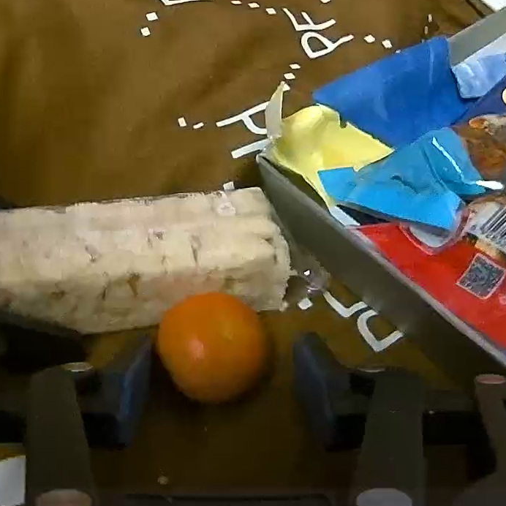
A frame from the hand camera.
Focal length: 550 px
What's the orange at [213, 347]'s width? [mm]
It's about 31 millimetres across.
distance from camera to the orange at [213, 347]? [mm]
I'd estimate 147 millimetres.
